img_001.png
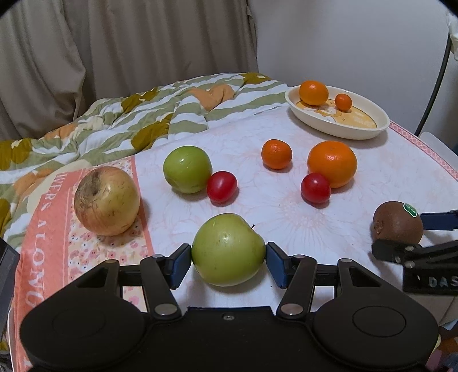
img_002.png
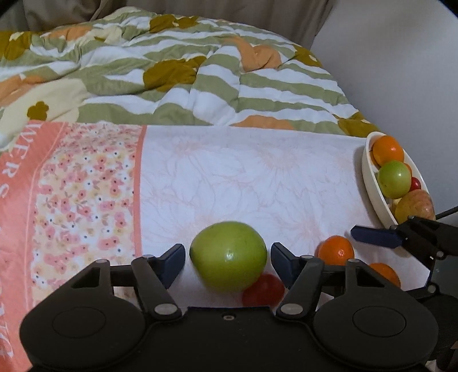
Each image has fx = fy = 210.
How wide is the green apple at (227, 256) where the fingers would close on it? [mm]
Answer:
47
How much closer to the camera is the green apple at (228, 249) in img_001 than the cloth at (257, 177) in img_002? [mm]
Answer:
78
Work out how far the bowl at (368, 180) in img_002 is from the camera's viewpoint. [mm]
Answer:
228
